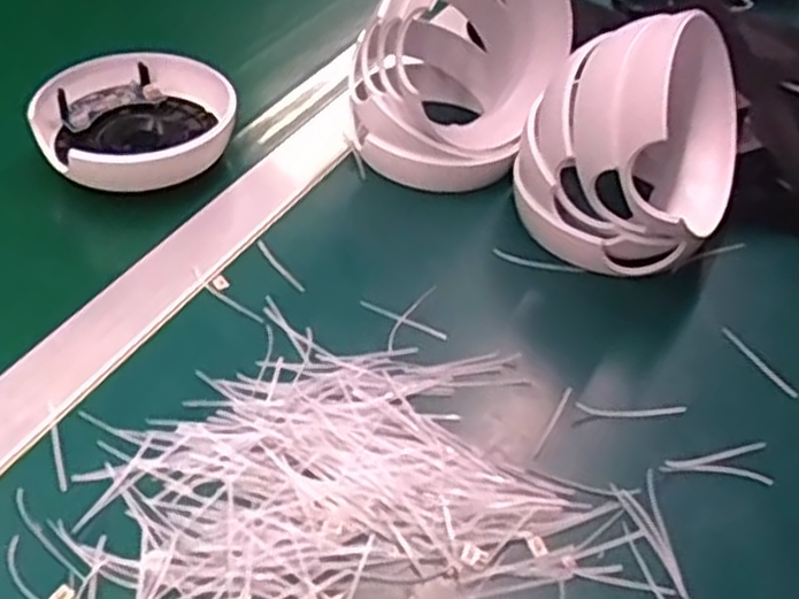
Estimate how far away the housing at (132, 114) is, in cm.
51.2
